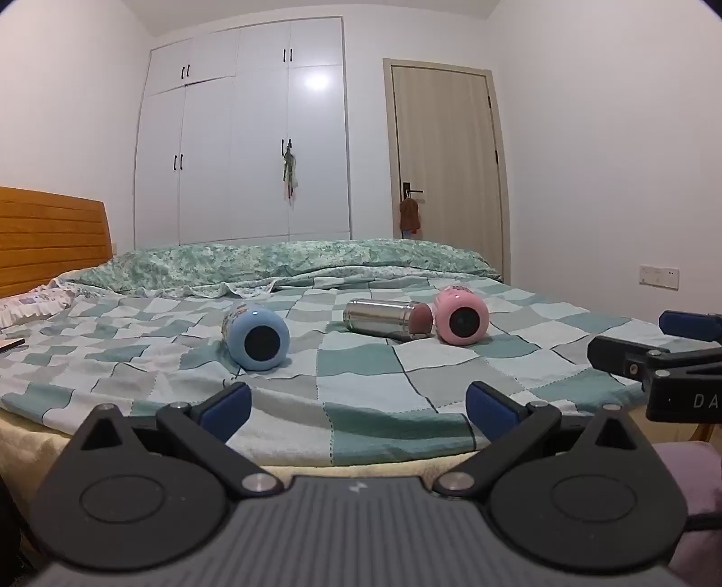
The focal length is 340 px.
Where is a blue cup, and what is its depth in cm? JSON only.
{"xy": [256, 337], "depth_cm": 39.3}
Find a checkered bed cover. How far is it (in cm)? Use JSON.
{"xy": [361, 361], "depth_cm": 41.5}
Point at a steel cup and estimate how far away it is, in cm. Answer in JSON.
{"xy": [384, 319], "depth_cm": 51.9}
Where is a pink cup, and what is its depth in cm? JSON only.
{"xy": [461, 317], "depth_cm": 46.3}
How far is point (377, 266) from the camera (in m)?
1.148
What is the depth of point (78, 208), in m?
1.414
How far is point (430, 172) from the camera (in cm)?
230.1
